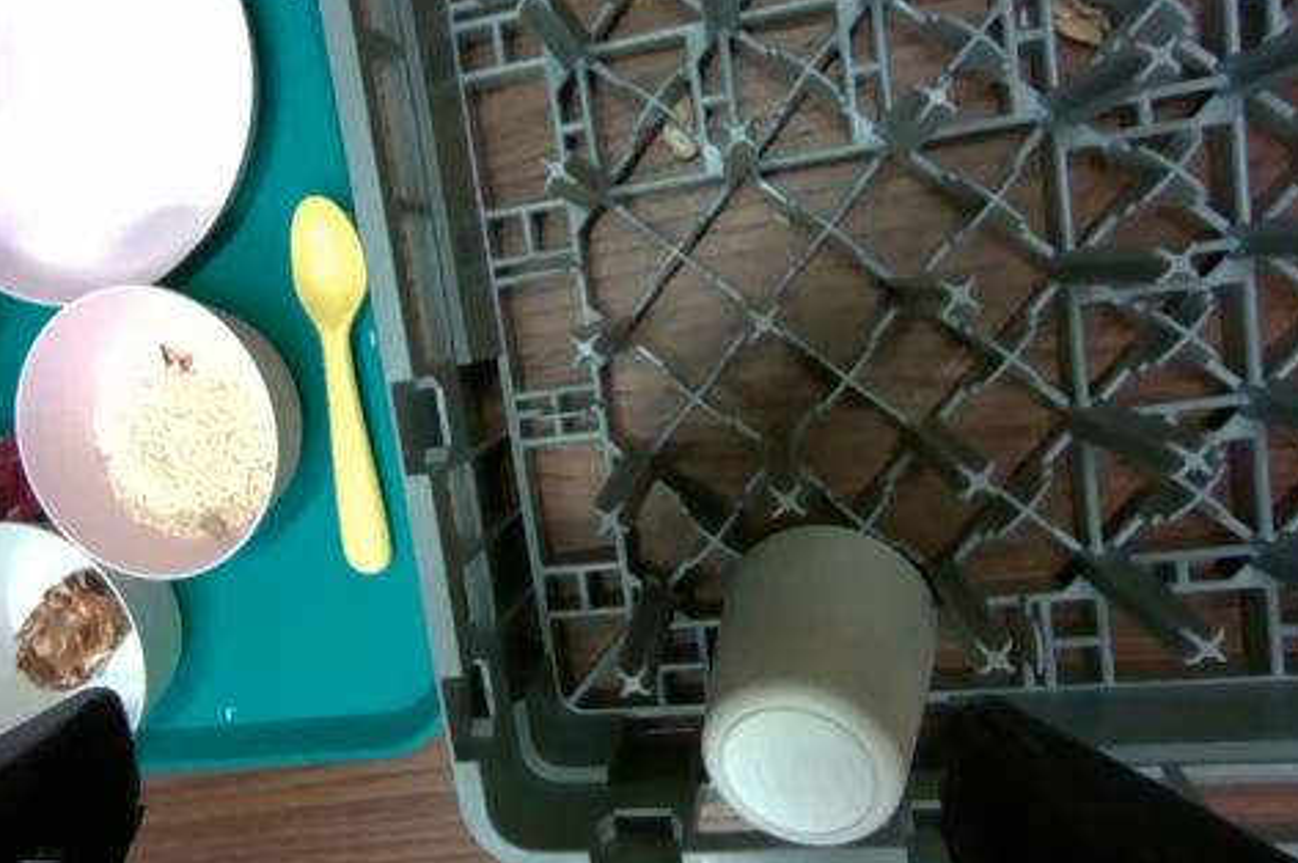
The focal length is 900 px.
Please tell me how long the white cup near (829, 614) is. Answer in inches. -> 4 inches.
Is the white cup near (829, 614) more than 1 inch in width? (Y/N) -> Y.
